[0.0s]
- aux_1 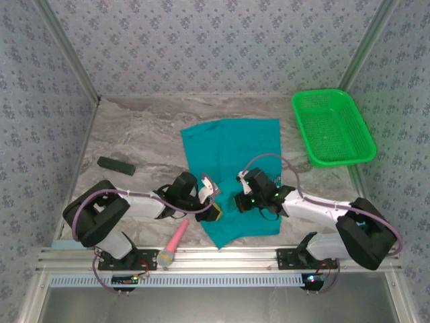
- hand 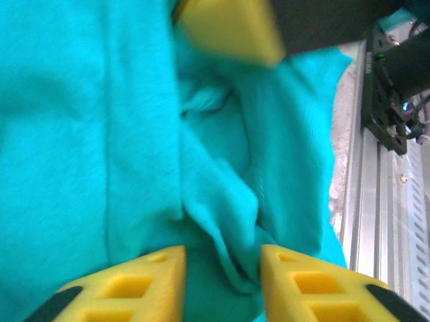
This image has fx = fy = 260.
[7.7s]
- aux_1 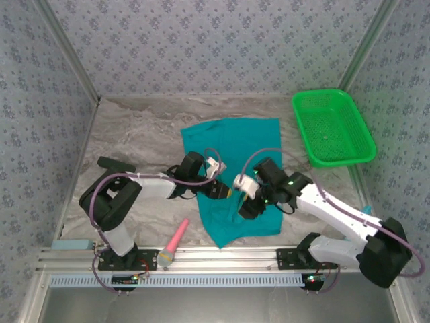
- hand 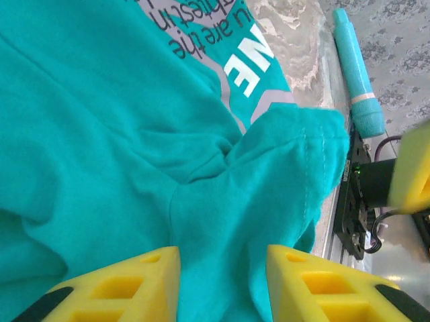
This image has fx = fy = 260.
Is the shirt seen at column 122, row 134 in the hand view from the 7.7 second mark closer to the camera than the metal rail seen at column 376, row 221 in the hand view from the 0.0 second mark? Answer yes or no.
yes
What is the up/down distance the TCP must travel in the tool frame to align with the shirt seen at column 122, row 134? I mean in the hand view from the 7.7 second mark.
up by 1.2 inches
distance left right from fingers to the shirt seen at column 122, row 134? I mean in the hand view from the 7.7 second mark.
left by 1.8 inches
